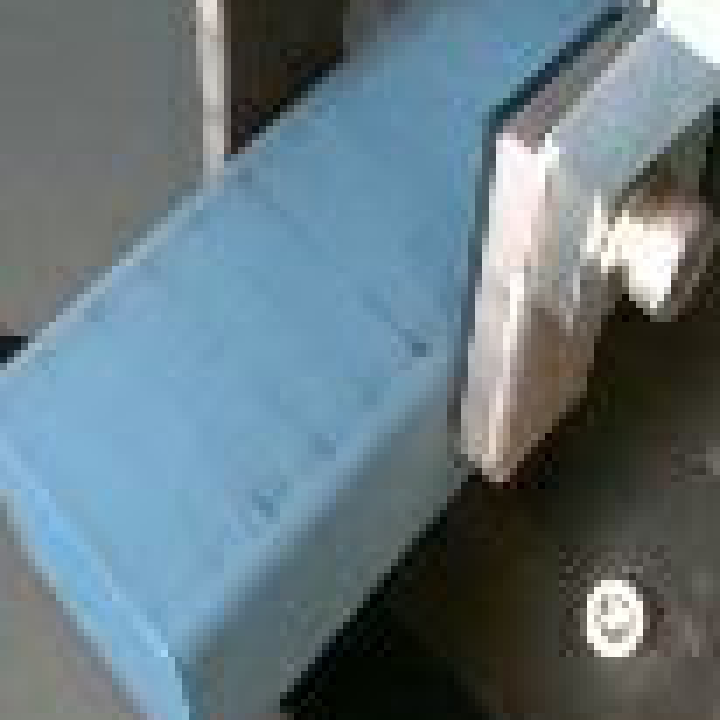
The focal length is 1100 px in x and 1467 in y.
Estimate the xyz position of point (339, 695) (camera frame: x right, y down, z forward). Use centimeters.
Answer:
(-0.3, 3.8, 16.1)

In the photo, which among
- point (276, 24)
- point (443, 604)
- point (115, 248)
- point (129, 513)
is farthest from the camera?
point (115, 248)

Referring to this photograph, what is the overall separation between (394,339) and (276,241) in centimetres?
1.9

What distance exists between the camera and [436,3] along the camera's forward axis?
172 millimetres

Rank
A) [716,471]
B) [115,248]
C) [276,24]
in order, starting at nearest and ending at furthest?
[276,24] < [716,471] < [115,248]

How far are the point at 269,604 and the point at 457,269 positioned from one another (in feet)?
0.138

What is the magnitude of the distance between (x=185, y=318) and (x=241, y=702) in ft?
0.119

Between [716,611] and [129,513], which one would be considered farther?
[716,611]

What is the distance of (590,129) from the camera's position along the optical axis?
0.112 meters

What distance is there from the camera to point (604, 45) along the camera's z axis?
0.118 m

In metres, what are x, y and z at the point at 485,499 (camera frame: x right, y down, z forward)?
(0.022, 0.018, 0.190)

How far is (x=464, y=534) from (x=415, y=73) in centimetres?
6.2

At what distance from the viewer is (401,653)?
0.186m

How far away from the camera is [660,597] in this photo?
0.174 metres

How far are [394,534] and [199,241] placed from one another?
3.8 centimetres

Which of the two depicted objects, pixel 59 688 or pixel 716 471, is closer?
pixel 716 471

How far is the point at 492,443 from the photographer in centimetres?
13.2

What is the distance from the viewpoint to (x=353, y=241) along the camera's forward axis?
145 millimetres

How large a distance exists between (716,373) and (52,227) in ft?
0.508

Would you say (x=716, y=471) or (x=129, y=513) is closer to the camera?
(x=129, y=513)

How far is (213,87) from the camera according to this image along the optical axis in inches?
5.94

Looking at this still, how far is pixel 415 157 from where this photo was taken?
15.4 centimetres

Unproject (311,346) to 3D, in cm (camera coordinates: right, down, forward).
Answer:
(-0.6, -0.1, 13.6)
